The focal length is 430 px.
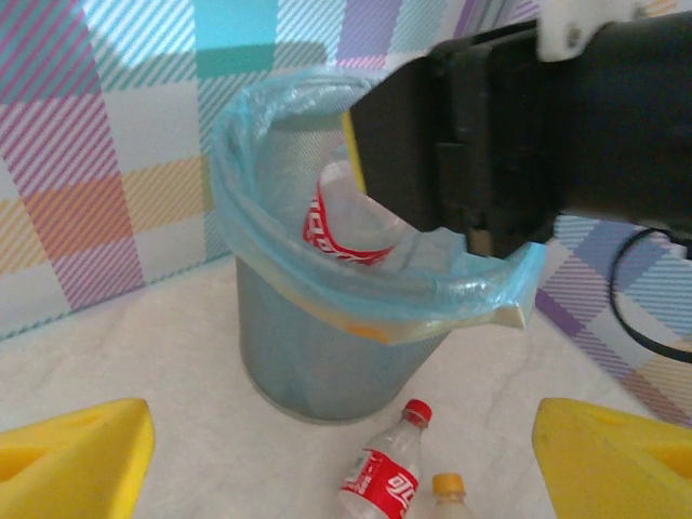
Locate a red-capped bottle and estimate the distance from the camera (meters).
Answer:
[381,470], 0.391 meters

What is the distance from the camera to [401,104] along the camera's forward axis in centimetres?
13.3

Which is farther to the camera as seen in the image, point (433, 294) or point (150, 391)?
point (150, 391)

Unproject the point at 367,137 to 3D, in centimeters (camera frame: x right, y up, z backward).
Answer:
(1.0, 4.5, -15.5)

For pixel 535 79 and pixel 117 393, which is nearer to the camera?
pixel 535 79

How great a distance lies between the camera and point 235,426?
1.477ft

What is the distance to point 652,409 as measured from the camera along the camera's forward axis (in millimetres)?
631

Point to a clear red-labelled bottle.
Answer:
[335,222]

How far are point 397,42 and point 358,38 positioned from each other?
2.86 inches

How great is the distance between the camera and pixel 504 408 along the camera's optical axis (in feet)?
1.74

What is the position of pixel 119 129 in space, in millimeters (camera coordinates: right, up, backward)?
(-210, 125, -401)

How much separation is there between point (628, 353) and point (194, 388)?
0.62 metres

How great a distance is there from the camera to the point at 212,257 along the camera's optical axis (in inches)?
23.91

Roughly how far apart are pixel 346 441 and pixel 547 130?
419 mm

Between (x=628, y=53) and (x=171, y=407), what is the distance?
0.47m

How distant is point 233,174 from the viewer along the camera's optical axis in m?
0.28

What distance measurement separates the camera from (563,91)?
114 mm

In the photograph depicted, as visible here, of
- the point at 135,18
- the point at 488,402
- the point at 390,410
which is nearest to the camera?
the point at 135,18

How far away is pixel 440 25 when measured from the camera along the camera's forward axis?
58.3cm
